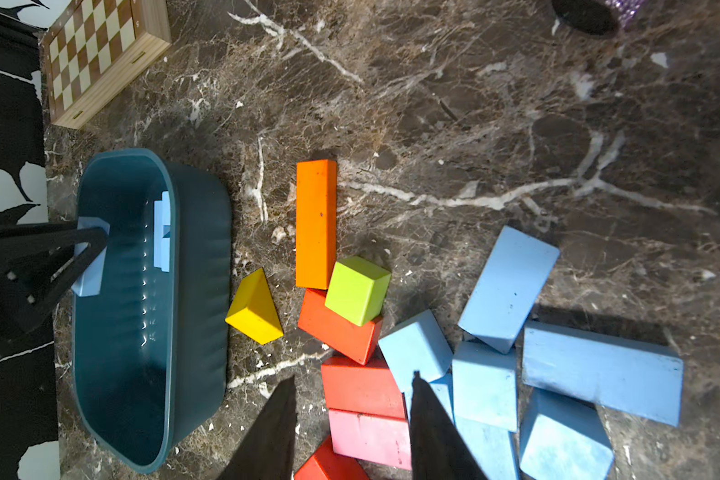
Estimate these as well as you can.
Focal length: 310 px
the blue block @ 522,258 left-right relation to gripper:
right
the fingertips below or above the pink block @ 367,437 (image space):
above
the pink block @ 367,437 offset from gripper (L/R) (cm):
1.1 right
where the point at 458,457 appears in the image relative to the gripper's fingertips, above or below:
below
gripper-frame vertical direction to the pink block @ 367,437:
down
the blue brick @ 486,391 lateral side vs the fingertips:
right
